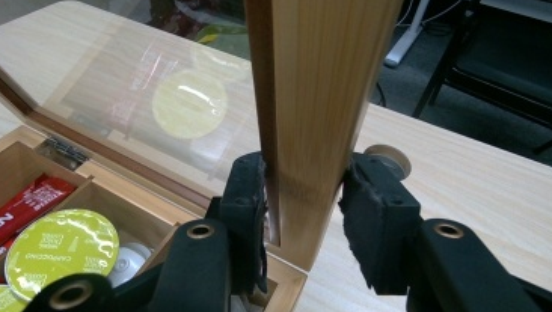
Relative to the point at column 309, row 112, the point at column 487, row 76 is further back by 788 mm.
The camera depth at the point at column 509, row 24 is 1018 mm.
The point at column 487, row 136 has a depth from the camera of 1303 mm.
The nearer to the camera, of the point at column 536, row 74 and the point at column 435, row 38, is the point at column 536, row 74.
